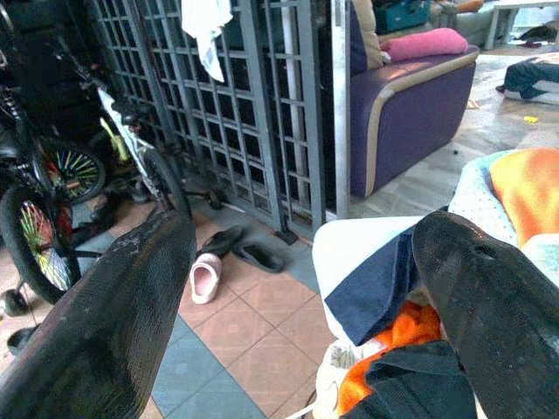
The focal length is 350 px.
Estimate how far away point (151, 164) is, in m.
1.379
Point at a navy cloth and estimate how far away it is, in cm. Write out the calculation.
Pixel: (365, 301)
Opposite edges: (362, 262), (401, 304)
Size in pixels = sqrt((401 - 362)^2 + (304 - 262)^2) = 57 px
Real size ≈ 4.2 cm
Distance from the camera = focal length * real size / size in pixels = 350 * 4.2 / 57 = 25.8 cm
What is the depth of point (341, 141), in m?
1.103
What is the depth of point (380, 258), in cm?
26.2
